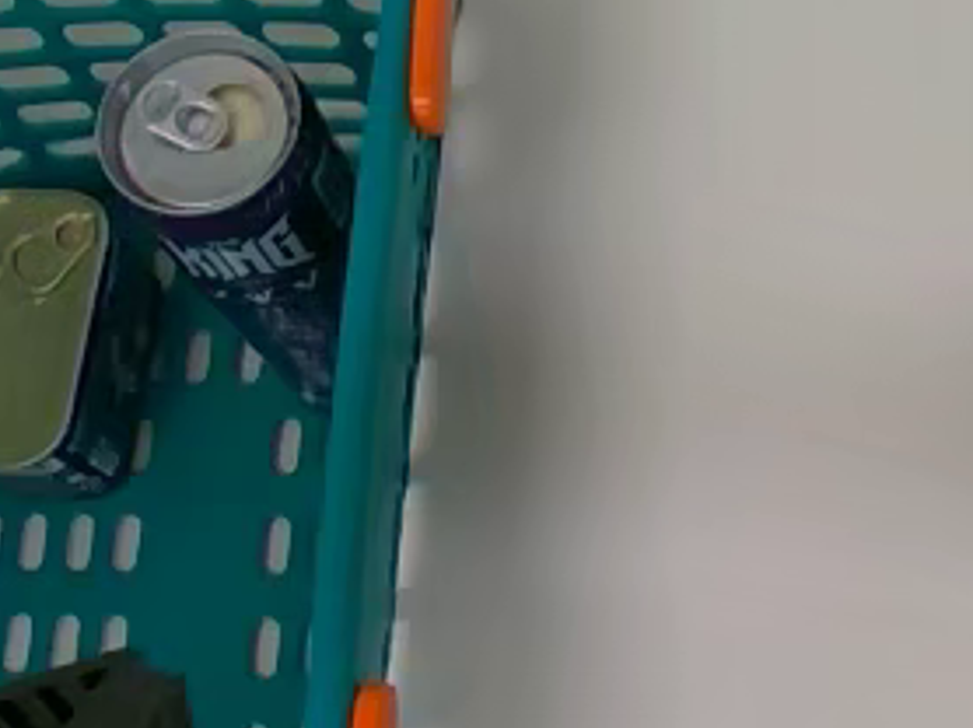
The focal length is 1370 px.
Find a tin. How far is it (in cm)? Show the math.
Location: (47, 323)
Edges: (12, 475), (78, 193)
Size in the image = sqrt((78 - 12)^2 + (475 - 193)^2) = 290 px
Physical size: about 10.1 cm
Depth = focal length * physical size / size in the image = 1370 * 10.1 / 290 = 47.7 cm
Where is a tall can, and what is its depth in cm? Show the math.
Location: (218, 148)
Edges: (183, 270), (337, 143)
Size in the image = sqrt((337 - 183)^2 + (270 - 143)^2) = 200 px
Physical size: about 5.4 cm
Depth = focal length * physical size / size in the image = 1370 * 5.4 / 200 = 37.0 cm
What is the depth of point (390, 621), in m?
0.33
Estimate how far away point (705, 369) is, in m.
0.35
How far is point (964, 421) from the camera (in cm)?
33.8
